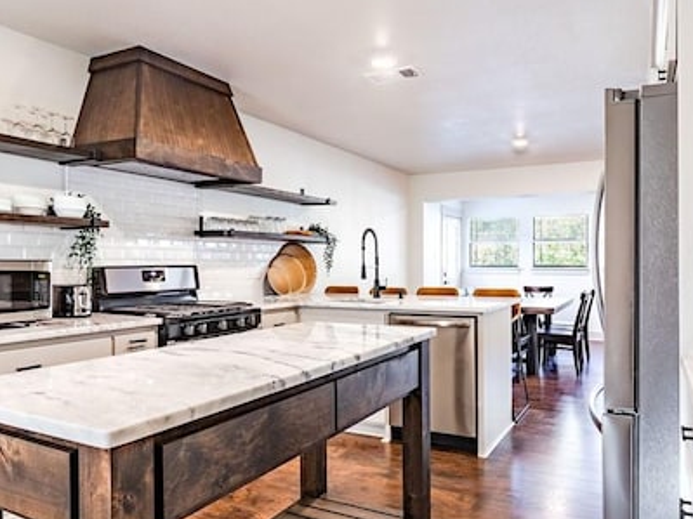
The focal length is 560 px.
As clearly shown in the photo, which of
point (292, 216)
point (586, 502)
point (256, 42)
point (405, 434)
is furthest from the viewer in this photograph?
point (292, 216)

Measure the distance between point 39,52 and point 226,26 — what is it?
1141 millimetres

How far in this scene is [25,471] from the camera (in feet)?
4.02

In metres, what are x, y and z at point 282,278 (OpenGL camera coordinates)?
(-0.59, -0.18, -5.29)

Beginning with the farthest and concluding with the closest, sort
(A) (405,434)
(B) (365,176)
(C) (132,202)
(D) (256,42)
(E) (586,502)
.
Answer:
(B) (365,176) → (C) (132,202) → (D) (256,42) → (E) (586,502) → (A) (405,434)

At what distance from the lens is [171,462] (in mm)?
1211

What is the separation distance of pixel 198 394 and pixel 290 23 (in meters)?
2.35

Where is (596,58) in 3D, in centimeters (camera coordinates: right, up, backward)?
(158, 127, -342)

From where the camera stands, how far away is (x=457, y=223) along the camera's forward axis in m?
9.71

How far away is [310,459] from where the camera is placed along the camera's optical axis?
104 inches

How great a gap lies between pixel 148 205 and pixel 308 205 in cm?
203

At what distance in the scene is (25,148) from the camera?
306 cm

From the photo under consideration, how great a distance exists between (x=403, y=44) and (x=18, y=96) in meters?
2.19

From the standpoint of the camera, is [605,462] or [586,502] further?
[586,502]

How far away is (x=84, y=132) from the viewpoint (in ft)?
11.3

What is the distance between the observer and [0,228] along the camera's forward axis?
3.12 m

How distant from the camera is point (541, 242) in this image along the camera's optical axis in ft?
30.0

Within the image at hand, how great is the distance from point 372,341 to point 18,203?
213cm

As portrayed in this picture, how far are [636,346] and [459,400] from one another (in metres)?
1.89

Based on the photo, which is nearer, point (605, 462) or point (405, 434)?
point (605, 462)

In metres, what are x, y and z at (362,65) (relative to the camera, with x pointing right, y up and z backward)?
(0.11, 1.26, -3.65)

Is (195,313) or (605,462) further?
(195,313)

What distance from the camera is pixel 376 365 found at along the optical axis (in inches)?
80.3
